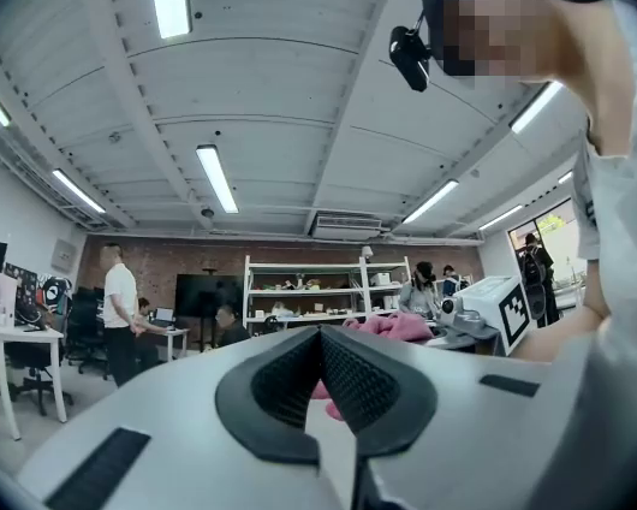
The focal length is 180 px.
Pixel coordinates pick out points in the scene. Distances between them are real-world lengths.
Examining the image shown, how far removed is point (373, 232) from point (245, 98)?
3.327 m

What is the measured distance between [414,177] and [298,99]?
6.932ft

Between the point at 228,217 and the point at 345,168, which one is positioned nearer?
the point at 345,168

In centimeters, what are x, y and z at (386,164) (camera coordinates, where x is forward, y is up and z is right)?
(230.3, 128.6, 97.0)

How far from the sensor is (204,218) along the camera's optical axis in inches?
127.91

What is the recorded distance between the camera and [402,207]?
136.27 inches

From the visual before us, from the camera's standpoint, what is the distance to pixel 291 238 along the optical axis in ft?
12.789

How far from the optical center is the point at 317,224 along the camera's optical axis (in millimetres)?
3407

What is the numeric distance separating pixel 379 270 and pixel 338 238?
114.1cm

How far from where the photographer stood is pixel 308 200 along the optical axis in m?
3.140

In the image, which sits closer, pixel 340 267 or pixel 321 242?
pixel 340 267

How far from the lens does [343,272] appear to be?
374.3cm

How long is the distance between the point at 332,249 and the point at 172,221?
3786 millimetres

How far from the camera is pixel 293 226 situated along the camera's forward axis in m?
4.089

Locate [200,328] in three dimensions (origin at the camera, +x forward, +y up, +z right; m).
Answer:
(2.957, -1.420, -2.220)

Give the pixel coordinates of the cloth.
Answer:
(390,327)

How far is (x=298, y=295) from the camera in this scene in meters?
3.322
